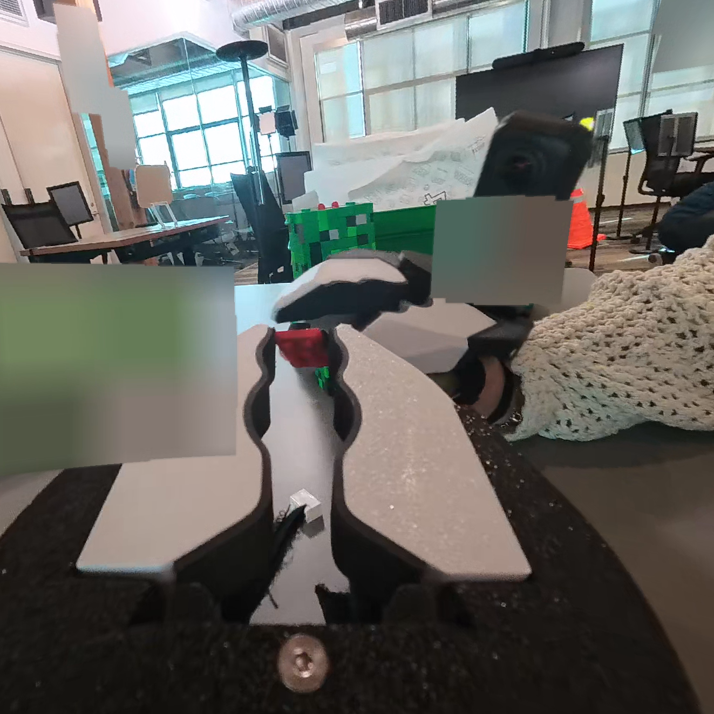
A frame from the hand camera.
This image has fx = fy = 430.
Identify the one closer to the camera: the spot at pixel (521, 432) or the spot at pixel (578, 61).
The spot at pixel (521, 432)
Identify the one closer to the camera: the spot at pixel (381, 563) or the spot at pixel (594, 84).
The spot at pixel (381, 563)
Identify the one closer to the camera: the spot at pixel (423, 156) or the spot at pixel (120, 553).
The spot at pixel (120, 553)
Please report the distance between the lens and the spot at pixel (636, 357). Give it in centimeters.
29.0 cm
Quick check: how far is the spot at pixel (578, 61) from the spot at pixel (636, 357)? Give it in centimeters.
614.3 cm
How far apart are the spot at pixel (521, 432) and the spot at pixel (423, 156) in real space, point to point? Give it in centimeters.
40.0 cm
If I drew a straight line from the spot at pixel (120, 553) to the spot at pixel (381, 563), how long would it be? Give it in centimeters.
4.0 cm
